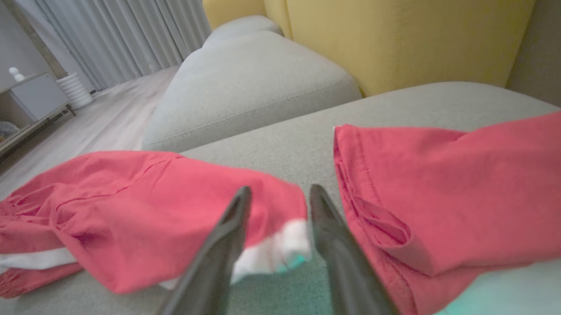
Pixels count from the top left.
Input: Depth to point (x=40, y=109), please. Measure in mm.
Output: approximately 1972 mm
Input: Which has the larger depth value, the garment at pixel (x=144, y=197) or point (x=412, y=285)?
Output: the garment at pixel (x=144, y=197)
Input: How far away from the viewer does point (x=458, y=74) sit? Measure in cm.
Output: approximately 46.8 cm
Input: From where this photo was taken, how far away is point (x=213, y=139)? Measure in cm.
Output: approximately 51.6 cm
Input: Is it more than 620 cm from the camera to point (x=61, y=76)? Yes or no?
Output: no
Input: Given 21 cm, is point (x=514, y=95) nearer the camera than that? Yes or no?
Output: no
